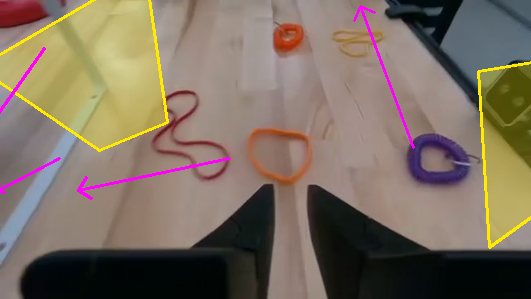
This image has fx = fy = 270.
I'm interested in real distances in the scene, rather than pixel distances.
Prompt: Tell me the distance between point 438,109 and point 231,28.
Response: 30.3 cm.

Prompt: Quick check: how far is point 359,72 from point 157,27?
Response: 31.4 cm.

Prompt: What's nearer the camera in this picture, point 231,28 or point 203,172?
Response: Point 203,172.

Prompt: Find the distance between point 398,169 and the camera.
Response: 22.2 cm.

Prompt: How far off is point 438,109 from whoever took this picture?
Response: 27.0 cm.

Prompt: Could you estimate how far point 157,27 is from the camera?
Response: 41.6 cm.

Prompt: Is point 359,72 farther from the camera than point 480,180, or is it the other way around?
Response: Point 359,72.

